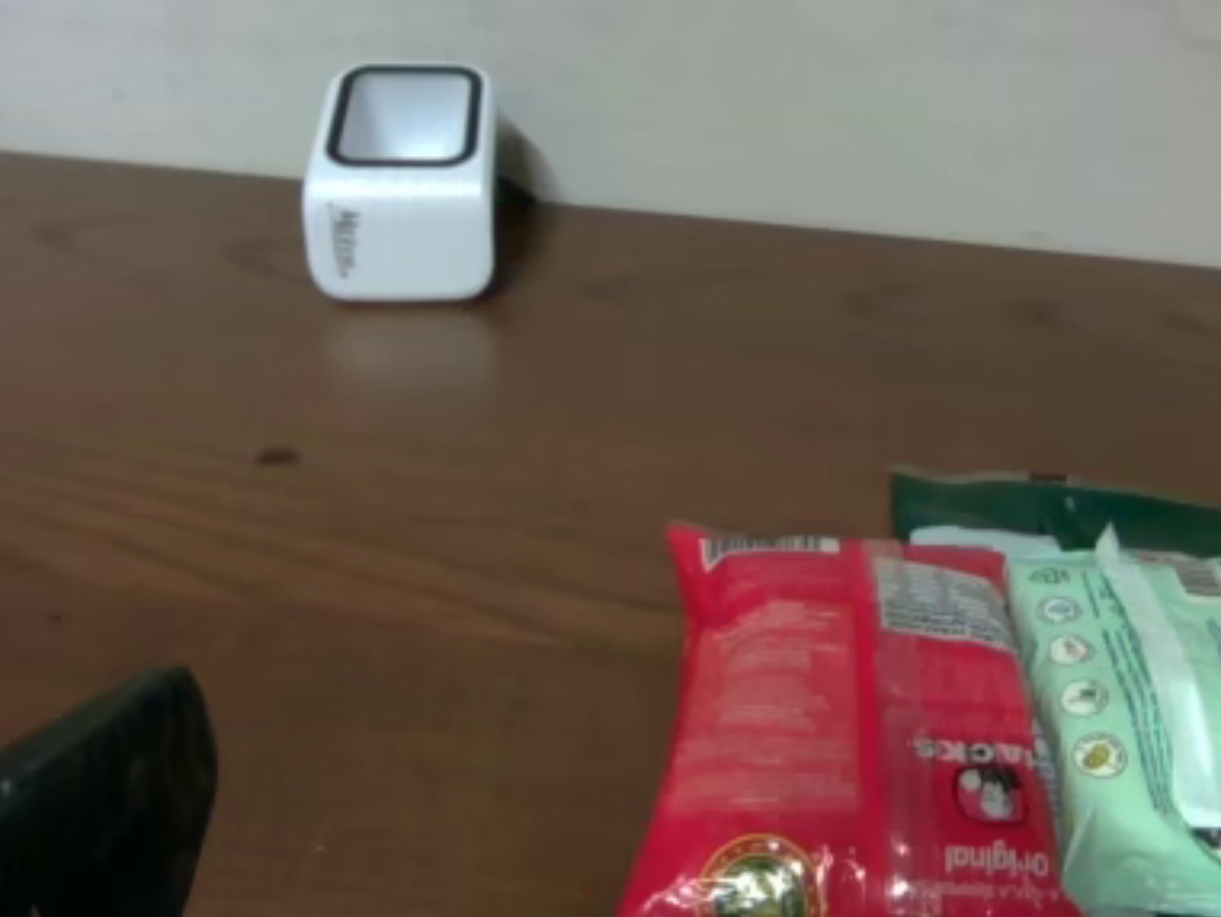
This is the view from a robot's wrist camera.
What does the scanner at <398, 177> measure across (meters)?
About 0.086 meters
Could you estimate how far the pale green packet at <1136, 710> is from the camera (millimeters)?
About 270 millimeters
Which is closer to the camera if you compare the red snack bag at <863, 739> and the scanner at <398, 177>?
The red snack bag
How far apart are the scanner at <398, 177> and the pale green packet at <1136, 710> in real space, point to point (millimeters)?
About 377 millimeters
